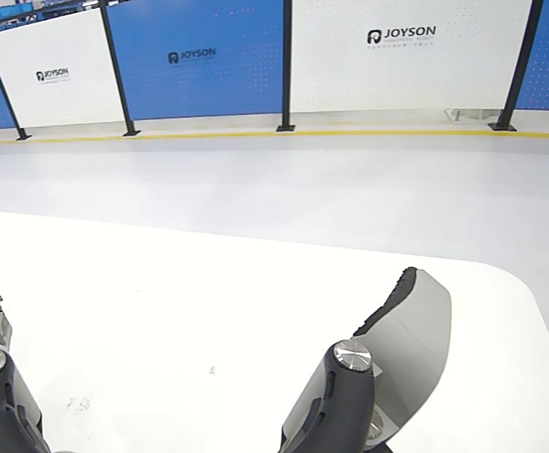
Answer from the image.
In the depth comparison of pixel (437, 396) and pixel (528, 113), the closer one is pixel (437, 396).
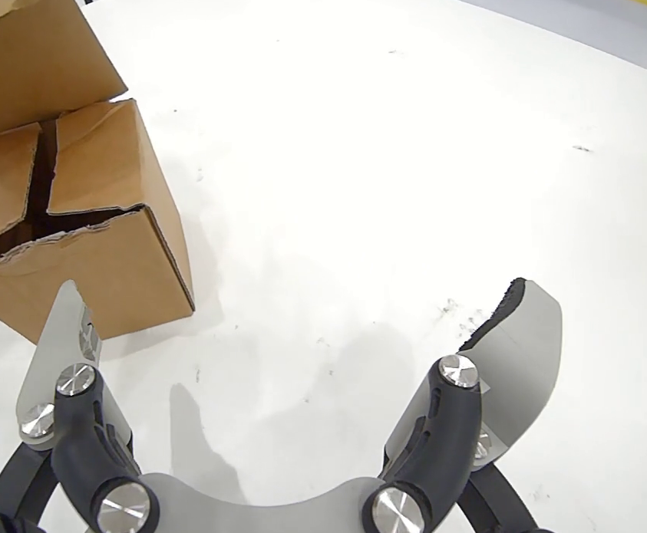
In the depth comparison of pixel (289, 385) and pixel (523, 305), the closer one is pixel (523, 305).
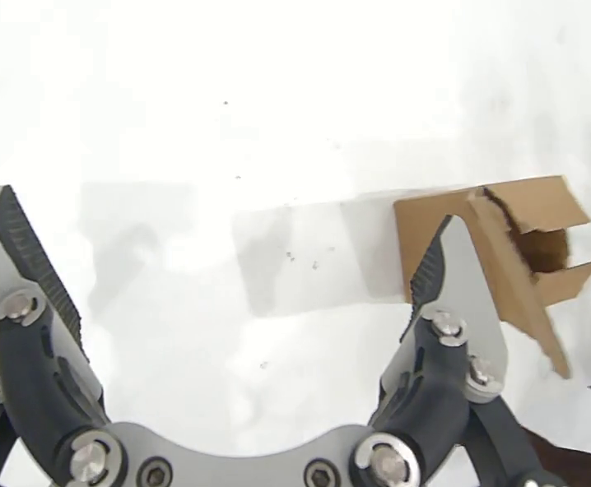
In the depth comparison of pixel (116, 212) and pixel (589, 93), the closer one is pixel (116, 212).
